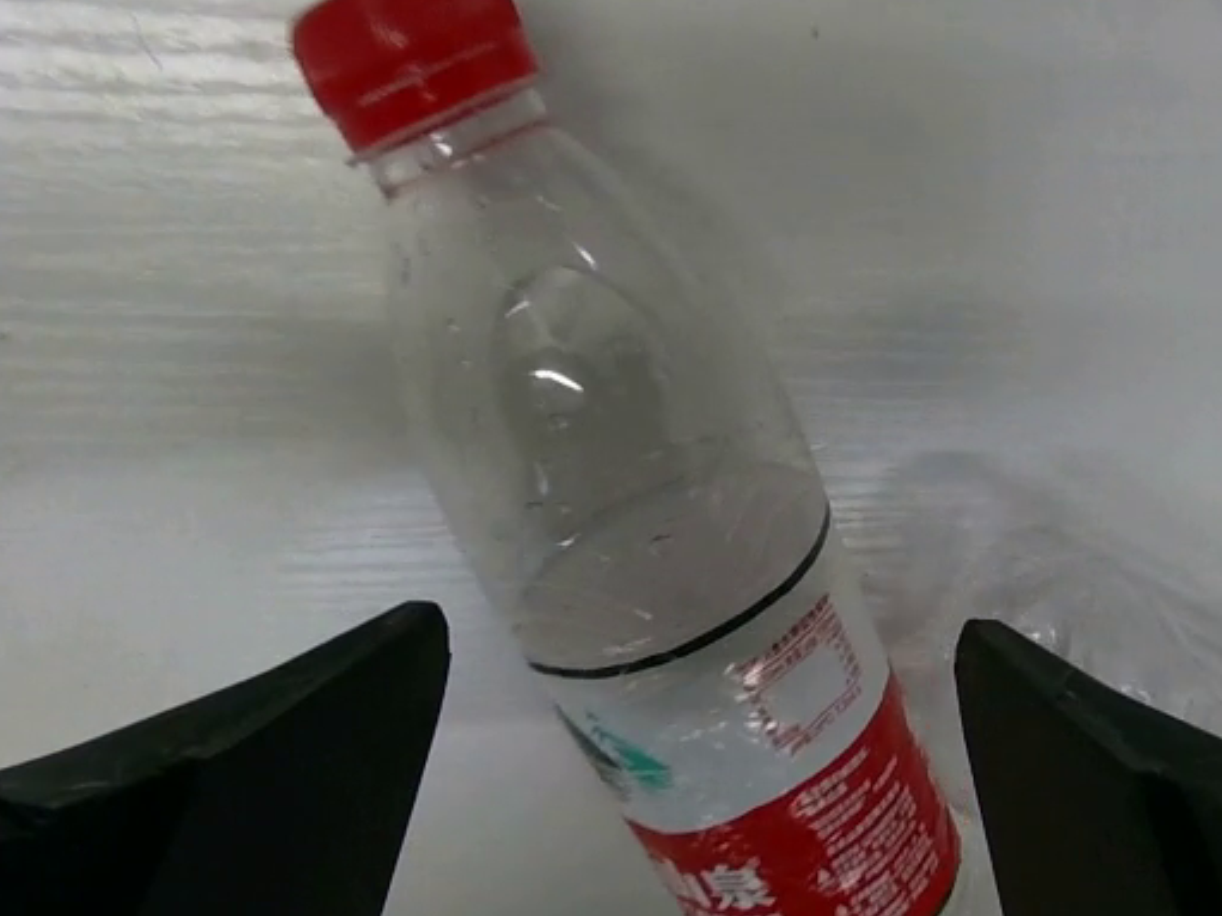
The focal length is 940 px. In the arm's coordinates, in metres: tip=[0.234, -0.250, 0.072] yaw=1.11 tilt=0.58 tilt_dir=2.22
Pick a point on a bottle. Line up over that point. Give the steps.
Bottle: at (615, 453)
Going straight down, the gripper lands at: (696, 632)
Offset right in the picture ≈ -0.009 m
Offset up in the picture ≈ 0.028 m
Picture right, in the arm's axes = (cos(yaw), sin(yaw)) = (cos(1.11), sin(1.11)) = (0.445, 0.896)
Picture up, in the arm's axes = (-sin(yaw), cos(yaw)) = (-0.896, 0.445)
Move = offset right × picture right + offset up × picture up = -0.009 × (0.445, 0.896) + 0.028 × (-0.896, 0.445) = (-0.029, 0.004) m
Target = tip + move = (0.234, -0.250) + (-0.029, 0.004) = (0.205, -0.246) m
Length of the move = √((-0.029)² + 0.004²) = 0.029 m
Lined up before the move (within 0.02 m)? 0.029 ≥ 0.02, so no
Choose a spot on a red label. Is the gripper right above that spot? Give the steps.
Red label: at (816, 888)
Going straight down, the gripper lands at: (696, 632)
Offset right in the picture ≈ 0.022 m
Offset up in the picture ≈ -0.055 m
Picture right, in the arm's axes = (cos(yaw), sin(yaw)) = (cos(1.11), sin(1.11)) = (0.445, 0.896)
Picture up, in the arm's axes = (-sin(yaw), cos(yaw)) = (-0.896, 0.445)
Move = offset right × picture right + offset up × picture up = 0.022 × (0.445, 0.896) + (-0.055) × (-0.896, 0.445) = (0.059, -0.005) m
Target = tip + move = (0.234, -0.250) + (0.059, -0.005) = (0.293, -0.255) m
Length of the move = √(0.059² + (-0.005)²) = 0.059 m
Lined up (within 0.02 m)? 0.059 ≥ 0.02, so no
